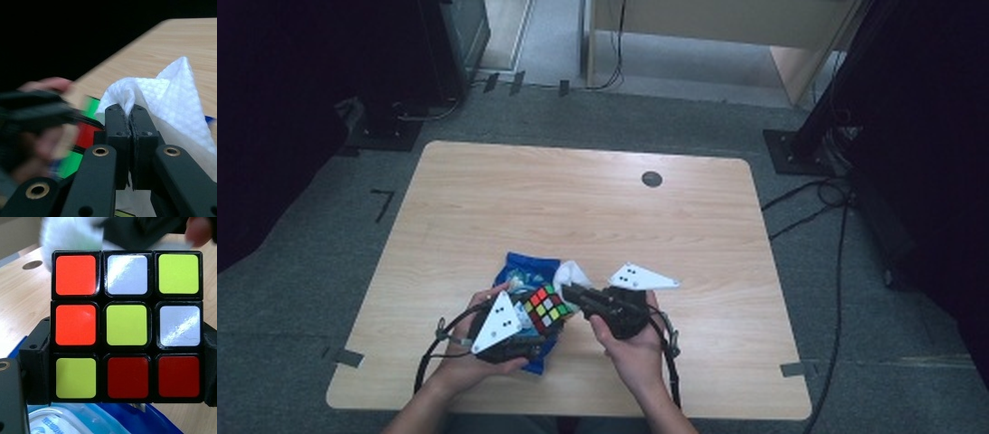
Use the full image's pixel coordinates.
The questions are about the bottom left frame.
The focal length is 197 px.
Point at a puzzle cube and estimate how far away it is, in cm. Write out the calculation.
Pixel: (126, 325)
Opposite edges: (51, 326), (202, 326)
Size in pixels = 202 - 51 = 151 px
Physical size: about 5.9 cm
Distance from the camera = focal length * physical size / size in pixels = 197 * 5.9 / 151 = 7.7 cm
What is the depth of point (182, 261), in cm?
7.6
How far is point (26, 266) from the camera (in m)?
0.467
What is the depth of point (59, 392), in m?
0.077
